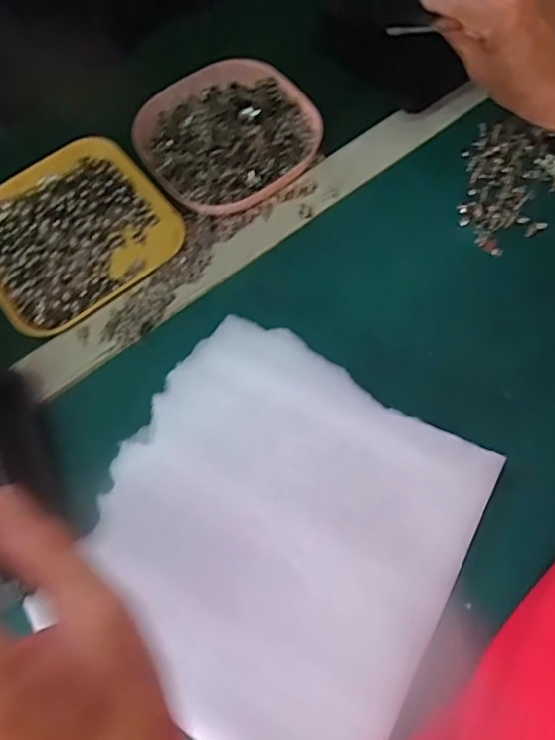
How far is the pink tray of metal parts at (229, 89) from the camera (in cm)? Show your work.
Edge pixels: (157, 183), (299, 89)
True span ≈ 14.0 cm
Span in pixels = √((299 − 157)² + (183 − 89)²) = 170 px
Focal length ≈ 550 px
Depth = focal length × true span ÷ span in pixels = 550 × 14.0 ÷ 170 = 45.3 cm
